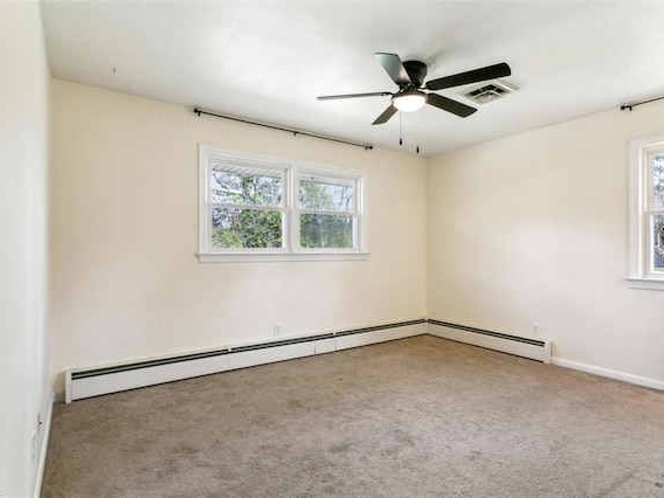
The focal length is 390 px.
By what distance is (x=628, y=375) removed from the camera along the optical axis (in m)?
3.74

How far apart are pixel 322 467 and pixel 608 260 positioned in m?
3.48

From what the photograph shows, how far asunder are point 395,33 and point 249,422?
2.90 m

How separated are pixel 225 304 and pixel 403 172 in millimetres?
3188

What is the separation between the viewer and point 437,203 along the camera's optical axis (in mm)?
5784

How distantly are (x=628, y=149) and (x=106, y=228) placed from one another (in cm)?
495

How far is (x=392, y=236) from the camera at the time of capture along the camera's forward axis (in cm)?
556

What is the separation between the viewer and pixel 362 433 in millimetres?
2711

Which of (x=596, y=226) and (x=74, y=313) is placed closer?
(x=74, y=313)

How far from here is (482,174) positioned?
5.15 meters

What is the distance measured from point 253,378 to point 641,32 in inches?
161

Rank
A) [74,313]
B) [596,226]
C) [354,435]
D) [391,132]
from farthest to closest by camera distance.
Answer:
[391,132]
[596,226]
[74,313]
[354,435]

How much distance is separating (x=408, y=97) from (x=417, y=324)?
3802 millimetres

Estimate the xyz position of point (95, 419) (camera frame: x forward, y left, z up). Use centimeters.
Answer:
(291, 177, -127)

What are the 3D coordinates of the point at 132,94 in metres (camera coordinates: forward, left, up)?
(3.57, 1.83, 1.42)

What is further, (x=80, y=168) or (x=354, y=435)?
(x=80, y=168)

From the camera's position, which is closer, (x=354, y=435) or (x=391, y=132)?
(x=354, y=435)

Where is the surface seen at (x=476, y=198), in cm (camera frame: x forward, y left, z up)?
(522, -194, 69)

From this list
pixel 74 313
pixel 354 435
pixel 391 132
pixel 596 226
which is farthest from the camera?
pixel 391 132

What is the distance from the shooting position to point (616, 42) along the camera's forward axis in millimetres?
2648

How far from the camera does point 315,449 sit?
2.49 meters

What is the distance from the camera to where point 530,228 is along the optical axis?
15.1 ft

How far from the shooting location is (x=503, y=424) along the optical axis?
111 inches
